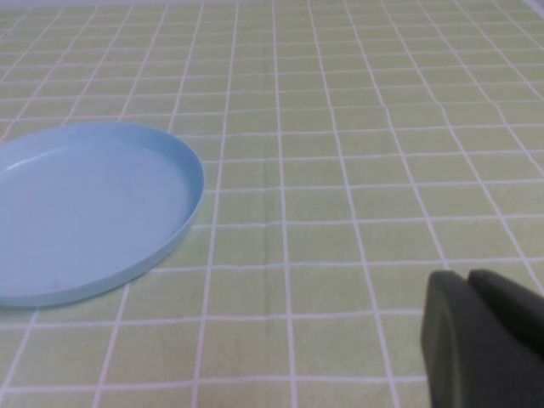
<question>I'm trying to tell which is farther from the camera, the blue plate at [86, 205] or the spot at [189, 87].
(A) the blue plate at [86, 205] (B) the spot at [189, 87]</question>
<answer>B</answer>
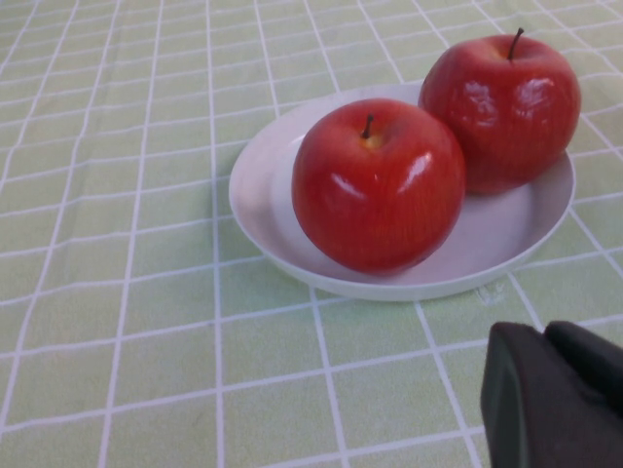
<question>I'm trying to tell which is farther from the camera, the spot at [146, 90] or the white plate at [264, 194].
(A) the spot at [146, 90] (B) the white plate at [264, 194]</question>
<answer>A</answer>
